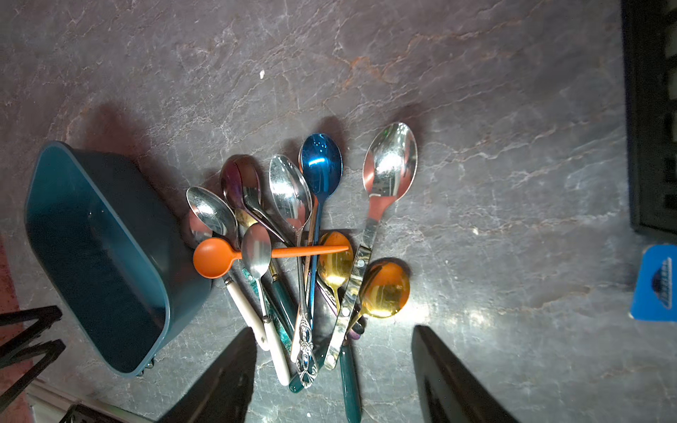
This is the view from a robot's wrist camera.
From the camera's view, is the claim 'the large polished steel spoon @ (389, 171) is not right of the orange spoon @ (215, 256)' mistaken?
Yes.
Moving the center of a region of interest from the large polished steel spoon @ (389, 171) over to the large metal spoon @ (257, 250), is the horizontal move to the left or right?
Left.
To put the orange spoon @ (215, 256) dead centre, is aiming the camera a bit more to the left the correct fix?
Yes.
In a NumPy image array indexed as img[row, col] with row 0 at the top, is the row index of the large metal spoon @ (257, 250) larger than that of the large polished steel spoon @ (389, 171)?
Yes.
